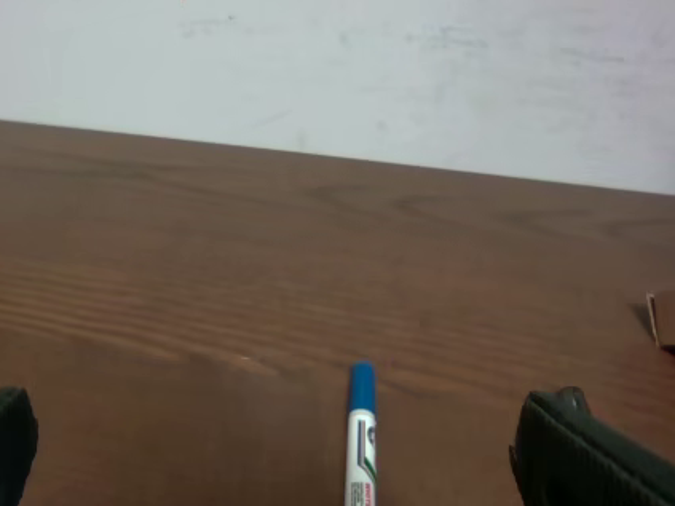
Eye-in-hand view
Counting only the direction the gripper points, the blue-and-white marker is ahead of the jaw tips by 4.1 in.
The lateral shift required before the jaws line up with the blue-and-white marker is 1.7 in to the right.
